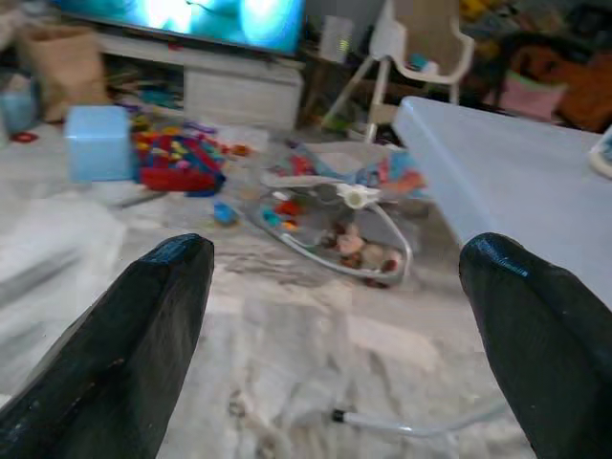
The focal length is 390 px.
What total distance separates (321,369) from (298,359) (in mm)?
66

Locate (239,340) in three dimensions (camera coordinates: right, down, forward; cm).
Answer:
(-17.4, 30.2, 102.5)

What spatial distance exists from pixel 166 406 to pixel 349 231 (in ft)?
4.372

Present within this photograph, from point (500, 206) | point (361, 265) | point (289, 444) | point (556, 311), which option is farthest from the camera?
point (361, 265)

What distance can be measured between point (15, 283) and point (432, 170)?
1.100 metres

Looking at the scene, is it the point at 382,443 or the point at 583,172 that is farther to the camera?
the point at 382,443

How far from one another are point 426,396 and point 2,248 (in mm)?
1248

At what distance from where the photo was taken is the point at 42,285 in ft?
3.377

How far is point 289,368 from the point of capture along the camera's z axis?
3.262 ft

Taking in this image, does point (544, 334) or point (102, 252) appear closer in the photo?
point (544, 334)

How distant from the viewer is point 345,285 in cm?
127.2

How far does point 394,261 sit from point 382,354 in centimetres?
32.5

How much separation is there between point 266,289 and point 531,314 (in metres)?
1.137

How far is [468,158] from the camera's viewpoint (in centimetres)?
41.4

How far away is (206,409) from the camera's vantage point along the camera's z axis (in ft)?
2.877

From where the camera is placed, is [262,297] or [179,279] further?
[262,297]

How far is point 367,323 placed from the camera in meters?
1.166

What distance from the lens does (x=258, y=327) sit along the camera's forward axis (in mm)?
1070

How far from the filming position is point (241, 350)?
39.54 inches

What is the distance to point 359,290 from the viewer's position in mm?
1271

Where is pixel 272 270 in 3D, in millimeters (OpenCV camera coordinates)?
(-108, 140, 1254)

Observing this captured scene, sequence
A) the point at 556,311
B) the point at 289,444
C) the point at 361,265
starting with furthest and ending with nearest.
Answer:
the point at 361,265 > the point at 289,444 > the point at 556,311

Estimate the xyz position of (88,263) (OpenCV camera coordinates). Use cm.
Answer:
(-63.1, 10.6, 112.2)
